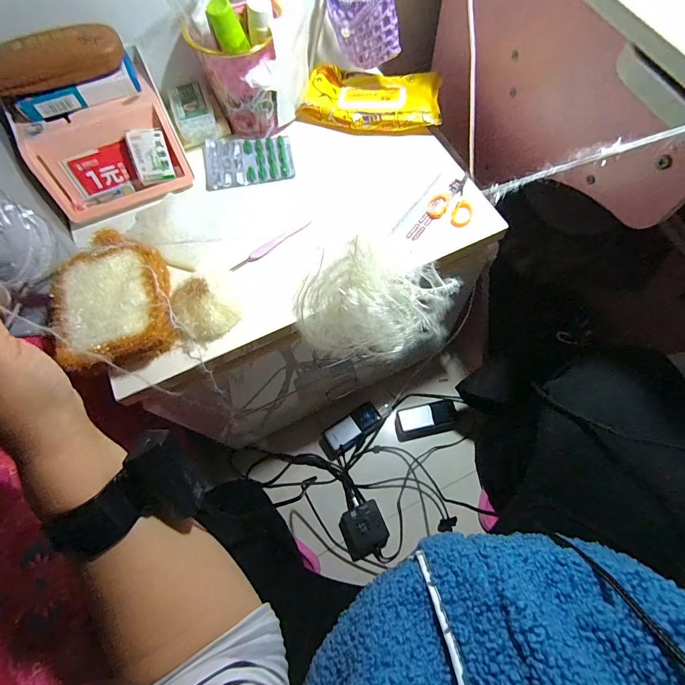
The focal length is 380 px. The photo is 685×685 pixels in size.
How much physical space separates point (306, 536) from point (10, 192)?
0.726 metres

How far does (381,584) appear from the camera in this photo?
0.907 feet

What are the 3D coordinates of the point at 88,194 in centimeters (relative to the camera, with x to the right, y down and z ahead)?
(-32.4, -18.9, 49.3)

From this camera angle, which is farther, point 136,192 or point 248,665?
point 136,192

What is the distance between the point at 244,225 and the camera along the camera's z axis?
49.6 cm

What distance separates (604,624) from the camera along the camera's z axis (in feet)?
0.703

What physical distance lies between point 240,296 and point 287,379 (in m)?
0.477

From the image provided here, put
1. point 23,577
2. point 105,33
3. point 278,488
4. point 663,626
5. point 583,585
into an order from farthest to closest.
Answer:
point 278,488
point 105,33
point 23,577
point 583,585
point 663,626

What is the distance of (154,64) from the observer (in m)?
0.509

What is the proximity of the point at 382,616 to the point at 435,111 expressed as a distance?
0.585m

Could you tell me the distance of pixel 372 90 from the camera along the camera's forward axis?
1.844ft

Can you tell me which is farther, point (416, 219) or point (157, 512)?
point (416, 219)

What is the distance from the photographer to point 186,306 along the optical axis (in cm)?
41.0

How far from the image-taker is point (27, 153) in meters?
0.450

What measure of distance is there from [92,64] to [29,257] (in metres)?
0.245

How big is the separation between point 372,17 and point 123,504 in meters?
0.582

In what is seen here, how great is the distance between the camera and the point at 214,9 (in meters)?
0.413

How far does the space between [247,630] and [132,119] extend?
0.568 m

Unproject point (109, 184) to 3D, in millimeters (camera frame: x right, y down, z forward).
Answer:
(-299, -203, 494)

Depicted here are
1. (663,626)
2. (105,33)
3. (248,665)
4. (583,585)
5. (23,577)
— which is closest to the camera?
(663,626)

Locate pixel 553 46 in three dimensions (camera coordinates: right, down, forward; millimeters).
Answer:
(237, -330, 419)

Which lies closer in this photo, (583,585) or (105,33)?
(583,585)

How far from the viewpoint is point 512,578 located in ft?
0.785
